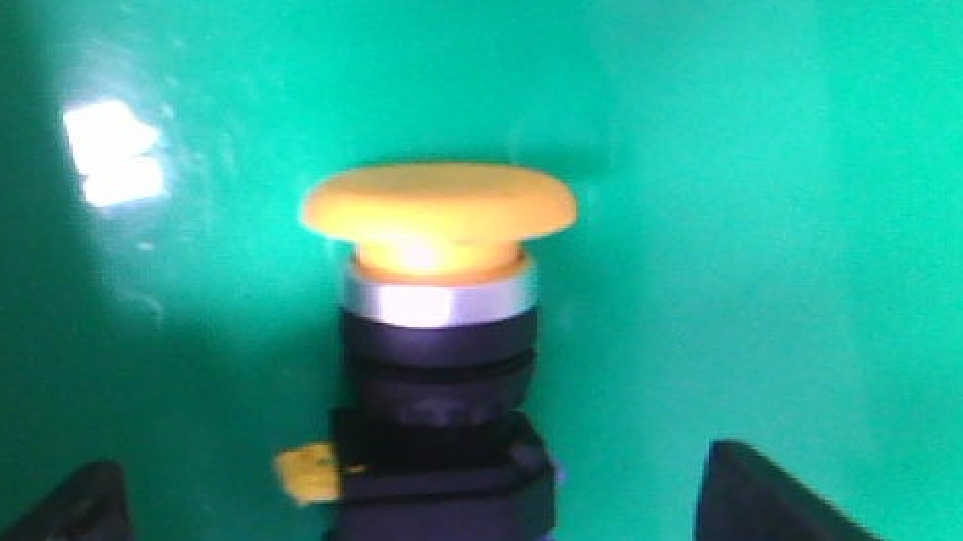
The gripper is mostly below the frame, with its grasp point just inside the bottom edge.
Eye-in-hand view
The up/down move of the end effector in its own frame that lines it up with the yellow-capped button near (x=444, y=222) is 3 cm up.
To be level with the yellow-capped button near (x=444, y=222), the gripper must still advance 3 cm.
